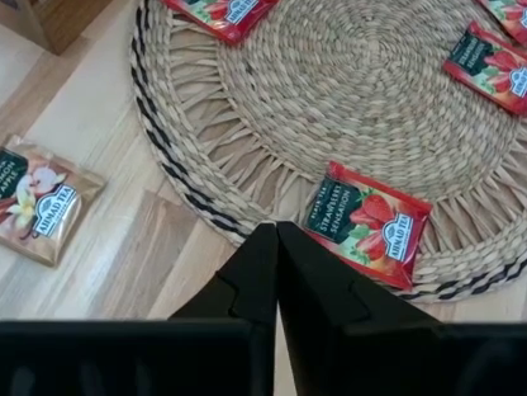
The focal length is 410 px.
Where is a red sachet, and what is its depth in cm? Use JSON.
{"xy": [365, 221], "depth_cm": 26.5}
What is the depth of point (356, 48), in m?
0.33
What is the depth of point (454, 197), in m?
0.29
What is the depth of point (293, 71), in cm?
31.4
